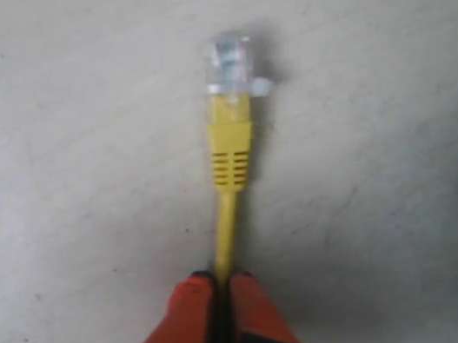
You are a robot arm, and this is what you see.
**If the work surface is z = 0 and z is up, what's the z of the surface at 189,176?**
It's 0 millimetres up.

